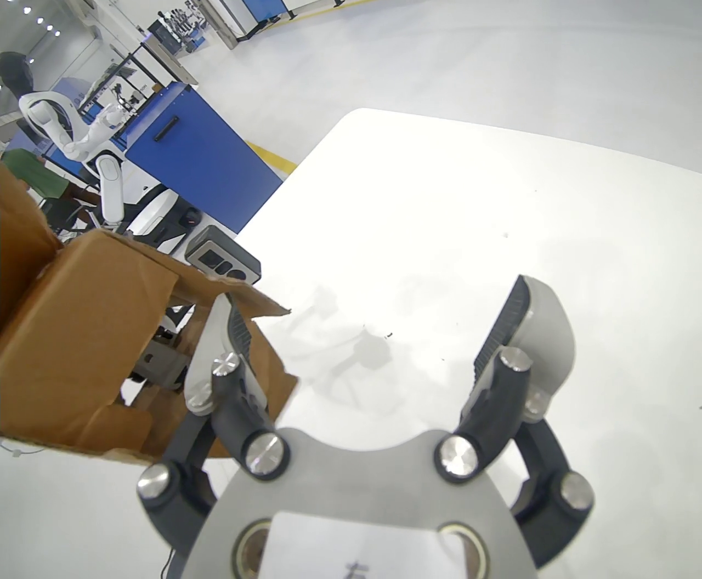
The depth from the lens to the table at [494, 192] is 15.5 inches.
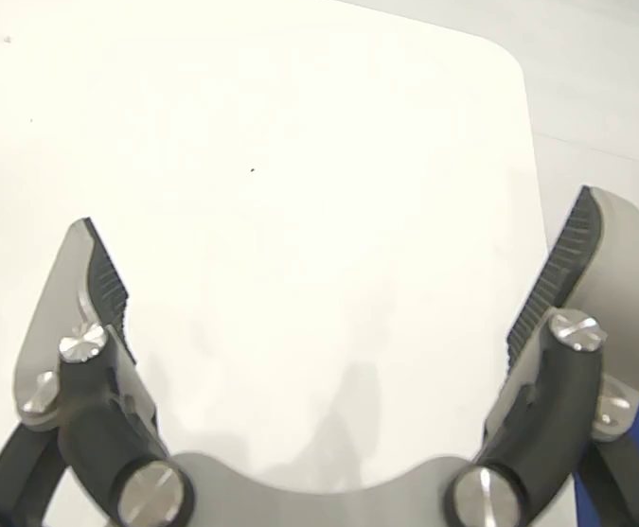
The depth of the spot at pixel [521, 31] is 68.5 inches.
